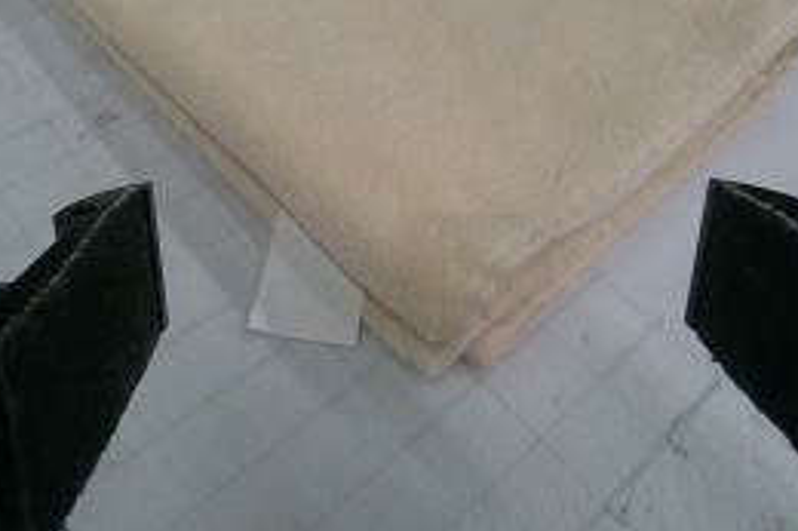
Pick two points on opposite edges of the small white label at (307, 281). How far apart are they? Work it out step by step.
True span ≈ 2.8 cm
Edges: (264, 270), (362, 295)
Span in pixels = √((362 − 264)² + (295 − 270)²) = 101 px
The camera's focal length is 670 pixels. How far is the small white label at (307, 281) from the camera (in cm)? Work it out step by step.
Depth = focal length × true span / span in pixels = 670 × 2.8 / 101 = 18.6 cm
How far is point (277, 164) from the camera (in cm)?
17.6
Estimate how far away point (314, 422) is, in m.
0.159
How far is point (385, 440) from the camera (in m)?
0.157
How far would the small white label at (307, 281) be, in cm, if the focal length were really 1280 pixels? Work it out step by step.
Depth = focal length × true span / span in pixels = 1280 × 2.8 / 101 = 35.5 cm
